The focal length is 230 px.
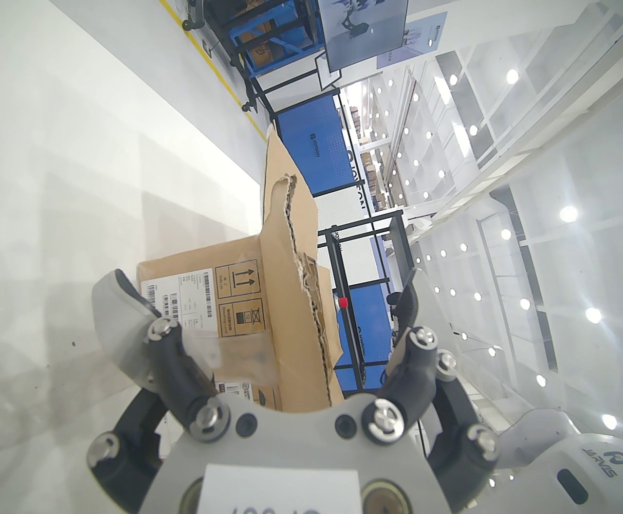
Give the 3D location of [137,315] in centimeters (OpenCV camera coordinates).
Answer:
(-6.4, 2.2, 9.1)

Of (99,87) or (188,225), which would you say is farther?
(188,225)

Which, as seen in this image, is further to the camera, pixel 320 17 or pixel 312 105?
pixel 312 105

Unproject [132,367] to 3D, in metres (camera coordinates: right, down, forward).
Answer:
(-0.063, 0.040, 0.086)

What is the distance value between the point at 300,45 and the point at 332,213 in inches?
82.80

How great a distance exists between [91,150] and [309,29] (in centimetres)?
273.7

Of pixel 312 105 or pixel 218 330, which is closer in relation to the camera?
pixel 218 330

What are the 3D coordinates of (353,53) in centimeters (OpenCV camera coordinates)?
(61.0, -226.7, 242.1)

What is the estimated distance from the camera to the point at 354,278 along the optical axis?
3351mm

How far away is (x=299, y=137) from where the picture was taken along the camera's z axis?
3632mm

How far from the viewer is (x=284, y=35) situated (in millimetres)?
2519

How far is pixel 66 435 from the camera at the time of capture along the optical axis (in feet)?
0.552

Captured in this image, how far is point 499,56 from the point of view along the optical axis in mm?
3082

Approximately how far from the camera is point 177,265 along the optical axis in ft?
0.796

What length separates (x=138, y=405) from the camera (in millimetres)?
83

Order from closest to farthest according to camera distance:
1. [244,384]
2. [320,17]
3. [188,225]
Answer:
1. [244,384]
2. [188,225]
3. [320,17]

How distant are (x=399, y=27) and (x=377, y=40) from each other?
235 millimetres

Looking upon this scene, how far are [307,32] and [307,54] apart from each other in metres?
0.789

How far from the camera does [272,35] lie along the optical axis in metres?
2.189

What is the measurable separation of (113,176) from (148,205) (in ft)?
0.167

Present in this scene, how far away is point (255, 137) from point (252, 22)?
1.117m

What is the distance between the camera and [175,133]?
1.243ft

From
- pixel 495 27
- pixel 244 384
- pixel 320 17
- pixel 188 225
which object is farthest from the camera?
pixel 495 27
